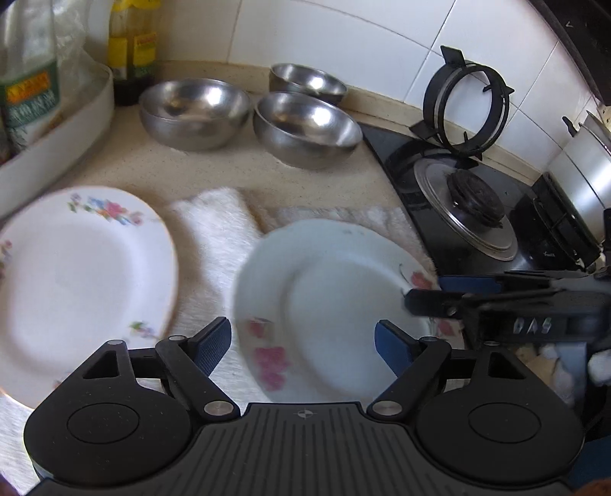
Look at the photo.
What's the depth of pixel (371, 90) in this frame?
0.423 meters
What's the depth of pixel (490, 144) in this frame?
0.460 meters
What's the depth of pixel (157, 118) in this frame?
0.195 meters
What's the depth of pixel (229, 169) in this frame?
0.254 meters
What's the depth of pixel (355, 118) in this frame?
0.425 meters
